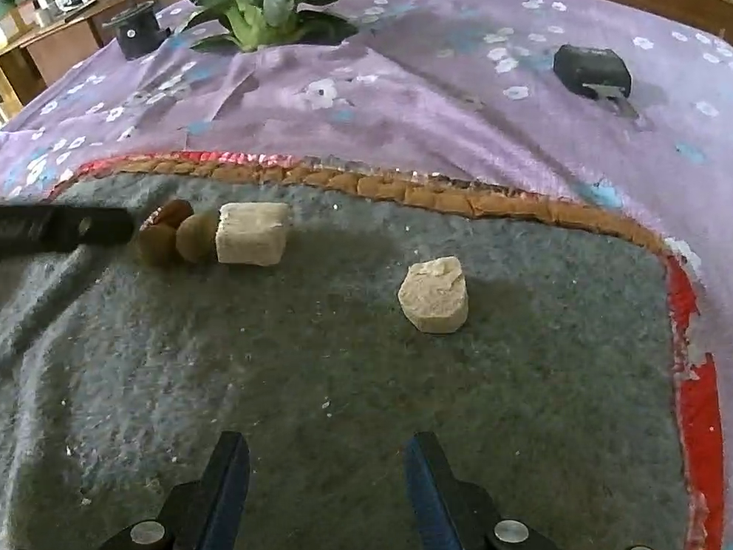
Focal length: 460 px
The pale fruit chunk at pixel x=433, y=296 is roughly 2.5 centimetres across.
Between the nut at pixel x=199, y=230 and the pale fruit chunk at pixel x=433, y=296, the more distant from the lens is the nut.
